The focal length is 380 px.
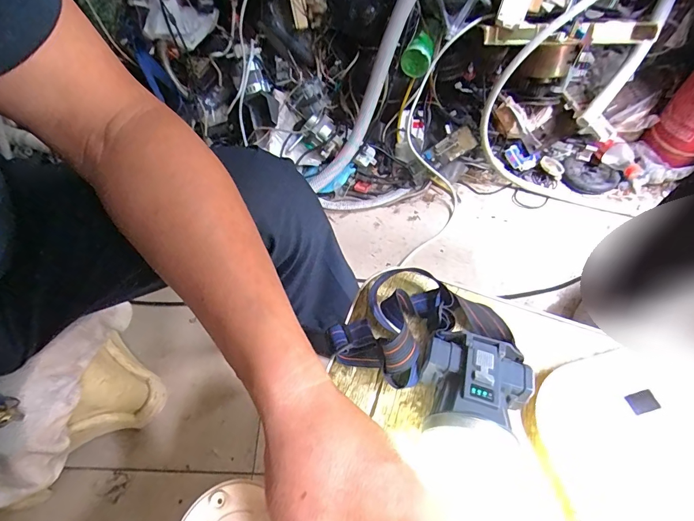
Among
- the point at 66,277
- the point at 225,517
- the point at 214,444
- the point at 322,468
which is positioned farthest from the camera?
the point at 214,444

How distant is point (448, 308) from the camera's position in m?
0.29

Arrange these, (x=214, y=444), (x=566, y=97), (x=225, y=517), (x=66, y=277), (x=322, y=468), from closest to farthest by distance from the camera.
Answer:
1. (x=322, y=468)
2. (x=225, y=517)
3. (x=66, y=277)
4. (x=214, y=444)
5. (x=566, y=97)

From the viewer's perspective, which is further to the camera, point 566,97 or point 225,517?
point 566,97

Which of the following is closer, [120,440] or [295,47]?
[120,440]

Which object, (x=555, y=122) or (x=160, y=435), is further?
(x=555, y=122)

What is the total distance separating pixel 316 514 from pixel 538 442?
0.580 feet

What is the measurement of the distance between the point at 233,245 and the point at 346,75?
2.905ft

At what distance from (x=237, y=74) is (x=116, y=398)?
732 mm

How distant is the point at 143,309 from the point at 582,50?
1.11 metres

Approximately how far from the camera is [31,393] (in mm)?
452

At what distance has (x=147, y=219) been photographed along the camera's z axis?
256 mm

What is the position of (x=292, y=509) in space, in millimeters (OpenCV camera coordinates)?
(-24, 111, 171)

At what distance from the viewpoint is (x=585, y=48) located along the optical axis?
0.83 metres

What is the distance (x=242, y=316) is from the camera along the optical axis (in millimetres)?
214

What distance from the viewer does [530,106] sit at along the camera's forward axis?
95.2 centimetres

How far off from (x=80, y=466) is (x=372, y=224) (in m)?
0.75

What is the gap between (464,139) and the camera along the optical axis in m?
0.93

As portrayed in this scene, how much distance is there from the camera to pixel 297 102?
37.99 inches

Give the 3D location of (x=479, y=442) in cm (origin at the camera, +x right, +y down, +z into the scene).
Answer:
(7.7, 10.6, 22.3)

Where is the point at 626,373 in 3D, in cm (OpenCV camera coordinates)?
(20.8, 8.4, 28.5)

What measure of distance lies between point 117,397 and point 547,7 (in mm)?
1134

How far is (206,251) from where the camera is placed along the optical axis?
0.769ft
